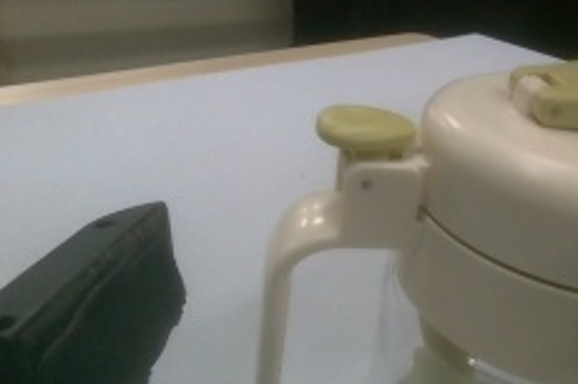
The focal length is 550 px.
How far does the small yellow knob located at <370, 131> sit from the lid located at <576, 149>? I get 4.1 centimeters.
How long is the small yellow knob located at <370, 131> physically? About 2.1 centimeters, I think.
